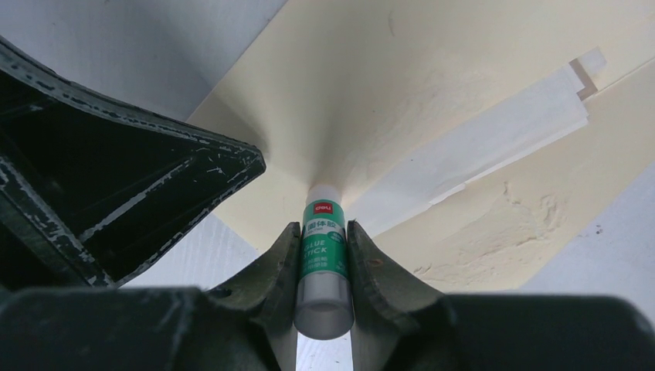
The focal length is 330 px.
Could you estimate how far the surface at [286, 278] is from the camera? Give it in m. 0.08 m
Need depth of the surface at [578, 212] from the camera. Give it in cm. 16 cm
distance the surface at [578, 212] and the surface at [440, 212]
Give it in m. 0.06 m
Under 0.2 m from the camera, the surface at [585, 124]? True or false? True
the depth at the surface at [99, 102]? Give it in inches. 4 in
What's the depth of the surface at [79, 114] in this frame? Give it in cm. 9 cm
